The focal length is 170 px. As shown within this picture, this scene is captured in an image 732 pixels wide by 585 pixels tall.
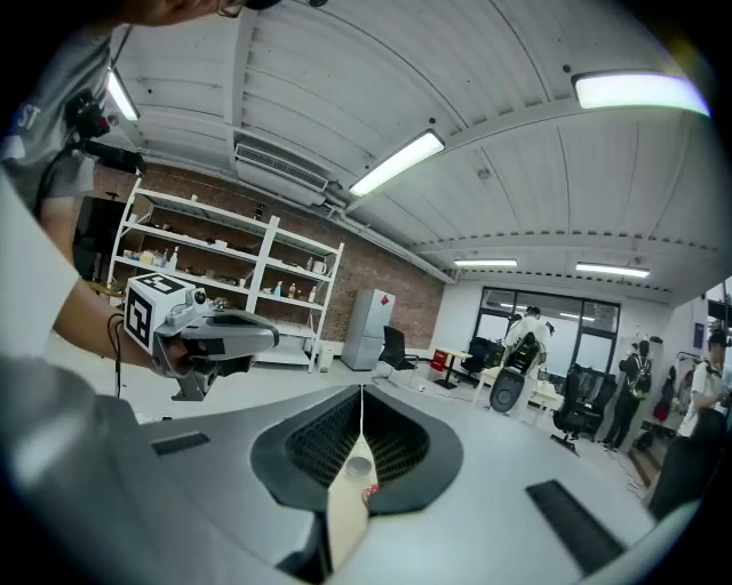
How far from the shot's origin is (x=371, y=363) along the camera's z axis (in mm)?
3318

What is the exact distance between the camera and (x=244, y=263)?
2369 millimetres

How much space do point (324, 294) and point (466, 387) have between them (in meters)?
3.767

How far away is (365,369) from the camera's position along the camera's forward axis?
3.272m

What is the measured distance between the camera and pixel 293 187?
2226mm

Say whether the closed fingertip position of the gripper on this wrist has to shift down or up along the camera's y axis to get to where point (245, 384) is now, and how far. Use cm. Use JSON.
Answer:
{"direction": "down", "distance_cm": 99.8}

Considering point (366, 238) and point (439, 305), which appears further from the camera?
point (439, 305)

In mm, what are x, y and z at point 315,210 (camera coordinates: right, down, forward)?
(-865, -1506, 2777)

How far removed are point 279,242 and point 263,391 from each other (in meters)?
2.219

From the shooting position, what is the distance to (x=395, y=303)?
424.2cm

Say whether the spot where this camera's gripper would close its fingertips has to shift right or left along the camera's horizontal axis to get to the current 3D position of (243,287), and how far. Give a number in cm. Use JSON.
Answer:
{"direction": "left", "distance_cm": 157.4}

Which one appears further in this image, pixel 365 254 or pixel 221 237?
pixel 365 254

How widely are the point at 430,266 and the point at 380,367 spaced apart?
2.731 m

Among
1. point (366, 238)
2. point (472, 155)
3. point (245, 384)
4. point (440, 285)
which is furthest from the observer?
point (440, 285)

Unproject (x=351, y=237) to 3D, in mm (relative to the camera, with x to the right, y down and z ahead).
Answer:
(-266, -1221, 3406)

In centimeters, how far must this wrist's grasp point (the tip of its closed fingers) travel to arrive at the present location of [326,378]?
281.3

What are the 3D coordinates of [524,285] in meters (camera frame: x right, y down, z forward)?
(4.193, -0.317, 3.604)

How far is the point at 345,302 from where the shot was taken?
11.513 feet

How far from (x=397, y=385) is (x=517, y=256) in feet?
11.873

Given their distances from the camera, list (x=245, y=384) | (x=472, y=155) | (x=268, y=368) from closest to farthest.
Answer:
(x=472, y=155)
(x=245, y=384)
(x=268, y=368)

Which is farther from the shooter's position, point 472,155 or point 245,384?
point 245,384

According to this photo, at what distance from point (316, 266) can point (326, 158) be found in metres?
1.621

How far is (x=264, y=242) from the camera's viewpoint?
1.989 metres

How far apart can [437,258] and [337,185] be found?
349.8 cm

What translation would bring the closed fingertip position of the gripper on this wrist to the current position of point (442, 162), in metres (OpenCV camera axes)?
(0.887, -1.587, 1.482)

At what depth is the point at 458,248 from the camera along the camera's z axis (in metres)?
3.238

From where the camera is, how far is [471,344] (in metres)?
4.126
